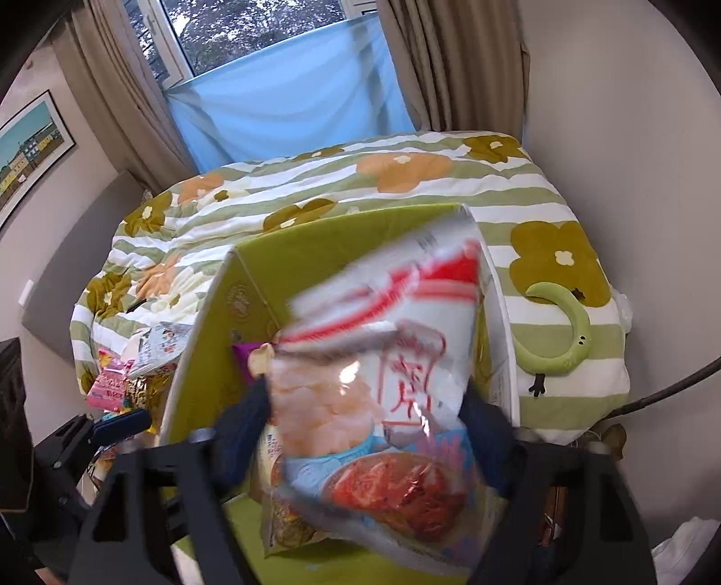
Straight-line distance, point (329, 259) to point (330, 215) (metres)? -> 0.489 metres
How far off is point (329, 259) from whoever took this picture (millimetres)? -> 276 millimetres
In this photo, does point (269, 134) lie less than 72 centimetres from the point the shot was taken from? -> nope
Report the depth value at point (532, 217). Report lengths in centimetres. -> 55.0 centimetres
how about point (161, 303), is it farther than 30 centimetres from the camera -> yep
